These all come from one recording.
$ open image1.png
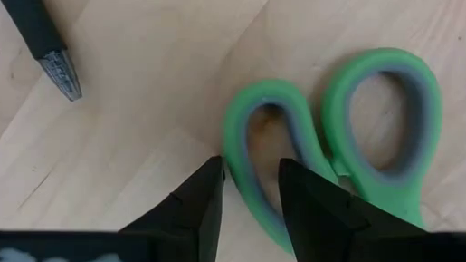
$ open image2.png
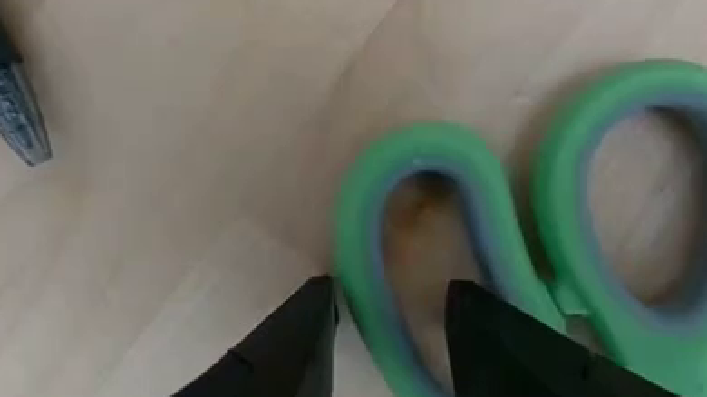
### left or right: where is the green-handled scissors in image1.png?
right

